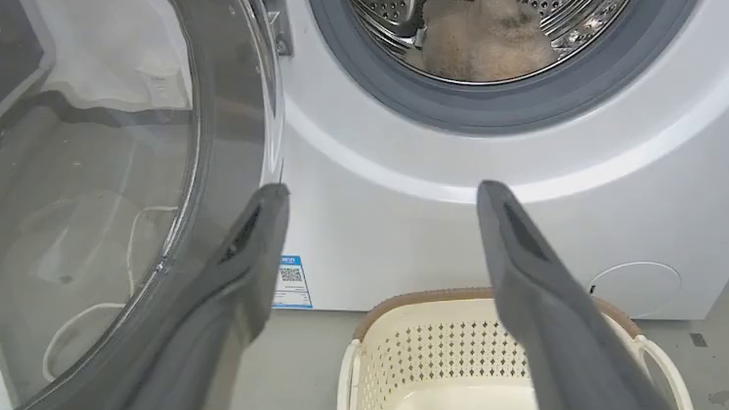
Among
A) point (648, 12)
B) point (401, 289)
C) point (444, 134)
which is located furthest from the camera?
point (401, 289)

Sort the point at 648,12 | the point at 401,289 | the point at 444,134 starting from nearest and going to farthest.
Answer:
the point at 648,12, the point at 444,134, the point at 401,289

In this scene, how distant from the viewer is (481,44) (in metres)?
0.587

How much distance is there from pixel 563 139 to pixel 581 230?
0.390 feet

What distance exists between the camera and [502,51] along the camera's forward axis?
0.569 meters

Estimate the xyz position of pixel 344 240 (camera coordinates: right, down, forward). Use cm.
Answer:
(-2.4, 4.3, 58.2)

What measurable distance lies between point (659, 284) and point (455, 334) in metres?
0.259

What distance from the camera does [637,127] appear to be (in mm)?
451

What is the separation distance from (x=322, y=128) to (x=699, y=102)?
1.208ft

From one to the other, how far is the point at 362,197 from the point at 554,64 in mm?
259

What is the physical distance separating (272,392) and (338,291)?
0.151 metres

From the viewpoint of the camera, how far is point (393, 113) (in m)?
0.482

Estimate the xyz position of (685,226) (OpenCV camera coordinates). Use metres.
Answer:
(0.353, 0.025, 0.506)

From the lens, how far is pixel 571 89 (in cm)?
44.2

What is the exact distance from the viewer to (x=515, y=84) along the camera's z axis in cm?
50.2

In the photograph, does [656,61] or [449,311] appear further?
[449,311]

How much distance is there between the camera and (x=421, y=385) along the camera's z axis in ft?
1.979

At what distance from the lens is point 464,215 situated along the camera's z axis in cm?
53.1

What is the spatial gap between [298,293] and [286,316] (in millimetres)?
75

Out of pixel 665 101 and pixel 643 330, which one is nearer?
pixel 665 101

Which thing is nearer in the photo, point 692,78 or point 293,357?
point 692,78

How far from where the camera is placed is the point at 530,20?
0.533 metres

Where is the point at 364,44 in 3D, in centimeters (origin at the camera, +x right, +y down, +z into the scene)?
(-0.1, -15.0, 43.8)
